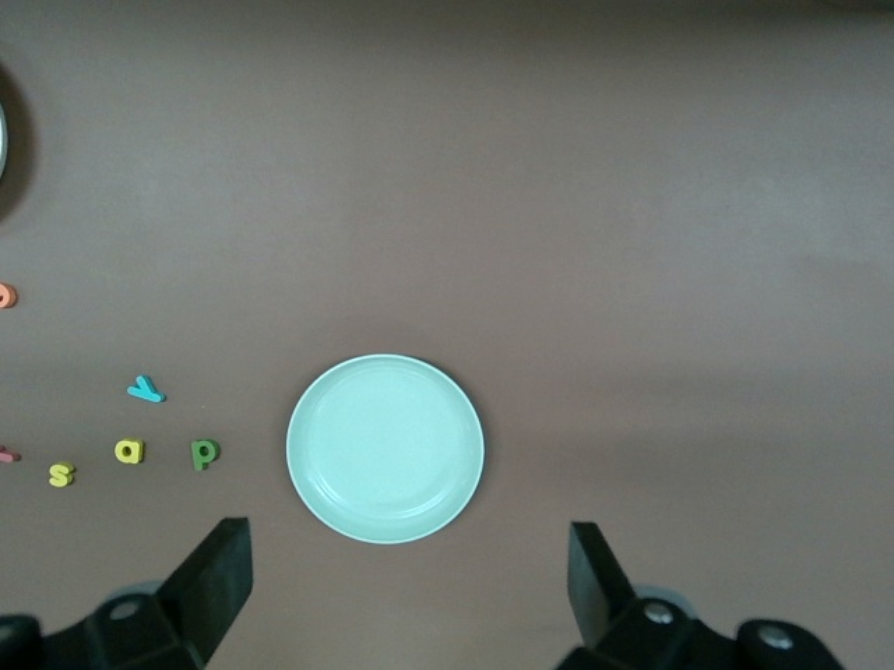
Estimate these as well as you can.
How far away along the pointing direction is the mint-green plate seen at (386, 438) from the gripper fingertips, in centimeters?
39.0

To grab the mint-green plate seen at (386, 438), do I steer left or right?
left

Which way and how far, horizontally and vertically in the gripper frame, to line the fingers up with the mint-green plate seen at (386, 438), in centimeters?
5.2 left; 9.2 down

